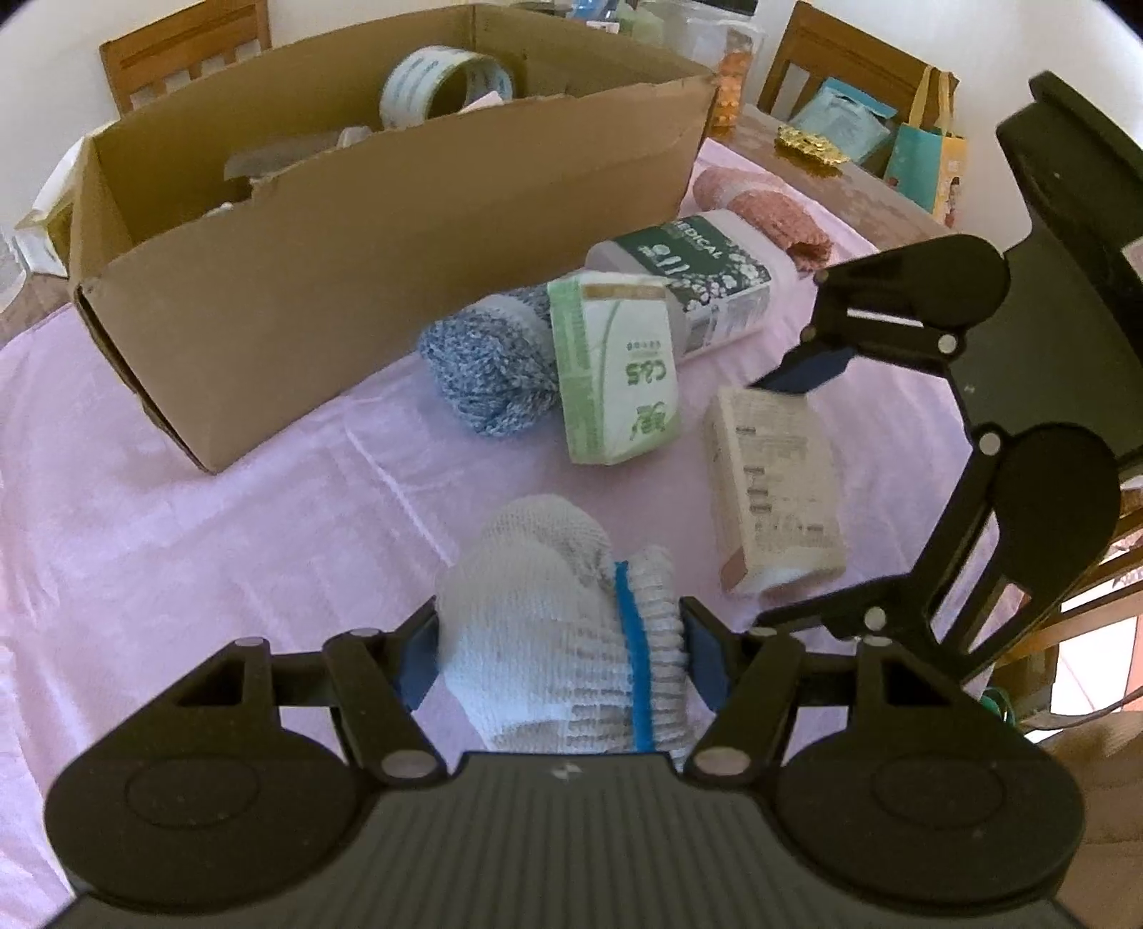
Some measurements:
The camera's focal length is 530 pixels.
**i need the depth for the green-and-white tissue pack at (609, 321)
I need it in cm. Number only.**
17.0

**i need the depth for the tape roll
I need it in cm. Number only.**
25.1

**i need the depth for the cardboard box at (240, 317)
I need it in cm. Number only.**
14.5

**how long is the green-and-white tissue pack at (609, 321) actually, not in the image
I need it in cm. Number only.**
6.6

